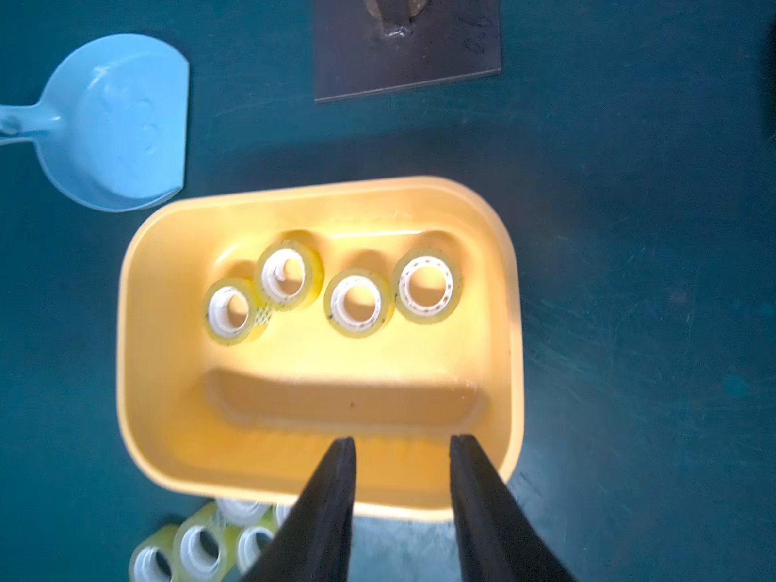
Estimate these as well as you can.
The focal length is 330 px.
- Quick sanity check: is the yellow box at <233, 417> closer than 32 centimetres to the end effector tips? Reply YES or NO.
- YES.
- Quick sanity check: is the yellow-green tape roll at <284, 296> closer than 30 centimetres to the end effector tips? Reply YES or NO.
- YES.
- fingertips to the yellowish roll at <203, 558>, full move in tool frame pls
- Left 14.5 centimetres, down 19.7 centimetres, forward 7.0 centimetres.
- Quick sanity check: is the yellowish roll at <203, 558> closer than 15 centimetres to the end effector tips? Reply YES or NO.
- NO.
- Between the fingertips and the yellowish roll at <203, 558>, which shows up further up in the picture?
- The fingertips.
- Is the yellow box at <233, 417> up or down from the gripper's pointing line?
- Down.
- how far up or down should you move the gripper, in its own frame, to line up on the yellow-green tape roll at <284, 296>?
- Down 2.4 centimetres.
